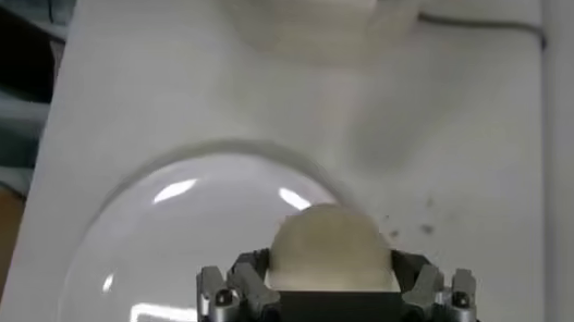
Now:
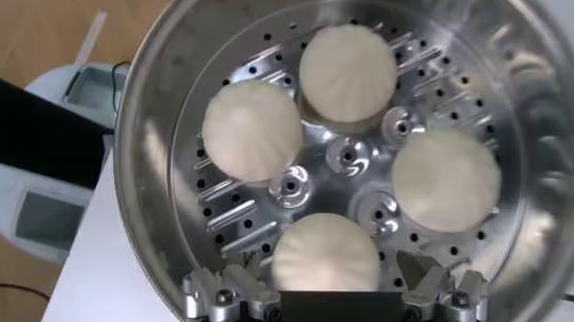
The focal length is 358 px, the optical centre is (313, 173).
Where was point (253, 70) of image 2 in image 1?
out of view
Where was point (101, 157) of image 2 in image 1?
[52, 68]
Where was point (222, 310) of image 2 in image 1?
moved
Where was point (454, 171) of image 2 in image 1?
out of view
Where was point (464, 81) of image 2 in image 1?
out of view
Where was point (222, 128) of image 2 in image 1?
out of view
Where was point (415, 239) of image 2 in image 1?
out of view
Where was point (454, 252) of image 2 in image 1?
out of view
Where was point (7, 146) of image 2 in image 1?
out of view
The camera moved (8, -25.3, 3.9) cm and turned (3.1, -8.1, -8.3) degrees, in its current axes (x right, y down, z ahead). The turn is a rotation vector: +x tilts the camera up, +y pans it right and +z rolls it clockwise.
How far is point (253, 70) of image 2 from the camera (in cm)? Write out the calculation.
Match in image 1: out of view, so can't triangulate
Depth ≈ 30.2 cm
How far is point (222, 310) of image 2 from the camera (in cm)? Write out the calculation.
Match in image 1: it moved, so can't triangulate
Depth ≈ 14.2 cm
